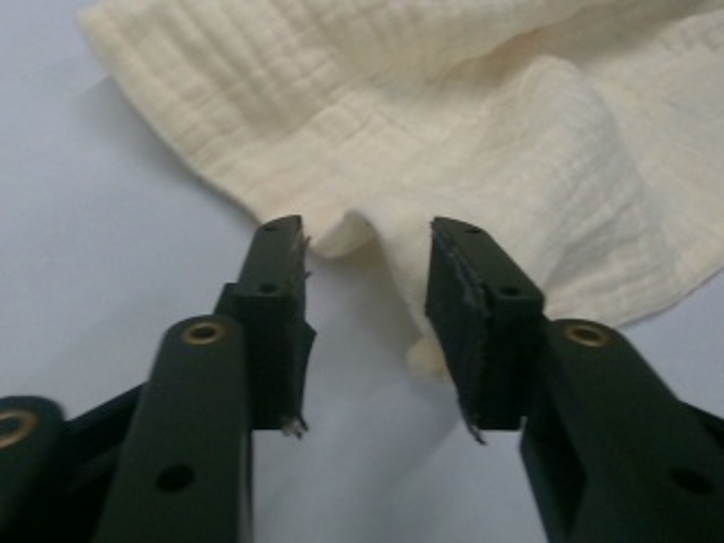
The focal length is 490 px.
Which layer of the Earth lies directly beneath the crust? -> The mantle
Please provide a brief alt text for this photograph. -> Robot gripper at a crumpled cream cloth
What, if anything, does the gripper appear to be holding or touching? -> Possibly the edge of the fabric
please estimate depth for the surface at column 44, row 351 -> ~0.13 metres
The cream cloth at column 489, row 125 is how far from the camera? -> ~0.18 metres
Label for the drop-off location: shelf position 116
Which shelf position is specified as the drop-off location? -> The specified drop-off location is shelf position 116.
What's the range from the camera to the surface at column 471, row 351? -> ~0.09 metres
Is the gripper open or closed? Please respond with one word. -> Open
